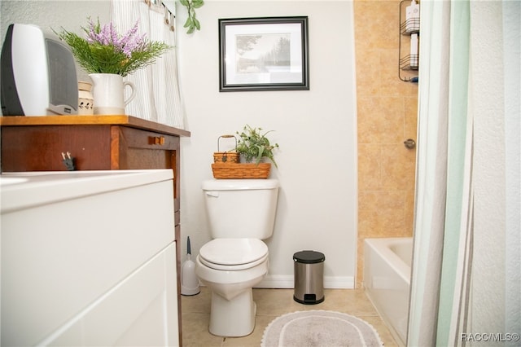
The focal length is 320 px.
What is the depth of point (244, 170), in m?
2.102
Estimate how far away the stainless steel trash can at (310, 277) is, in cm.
208.6
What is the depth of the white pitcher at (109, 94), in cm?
104.6
